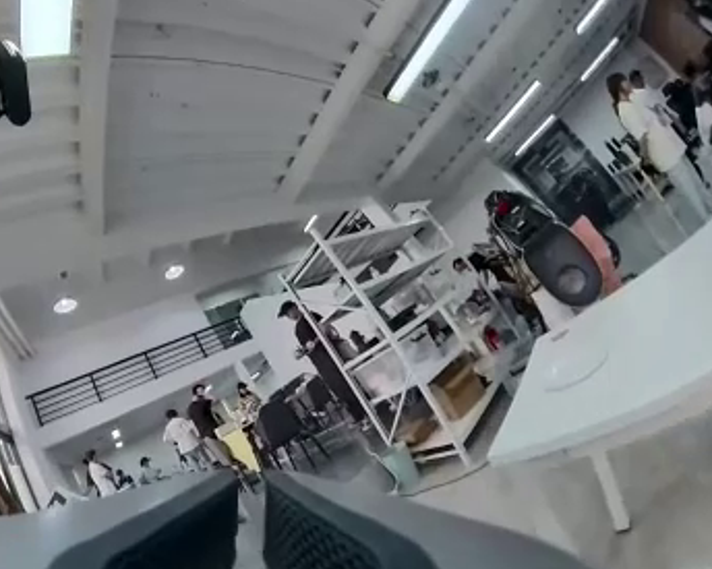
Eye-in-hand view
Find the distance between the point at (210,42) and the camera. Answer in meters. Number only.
1.611
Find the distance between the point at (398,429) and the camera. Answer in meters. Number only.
2.650
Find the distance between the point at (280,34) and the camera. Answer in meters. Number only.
1.923
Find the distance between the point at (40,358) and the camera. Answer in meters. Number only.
4.616
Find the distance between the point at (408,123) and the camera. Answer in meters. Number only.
4.253
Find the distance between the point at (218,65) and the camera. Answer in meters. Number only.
1.791
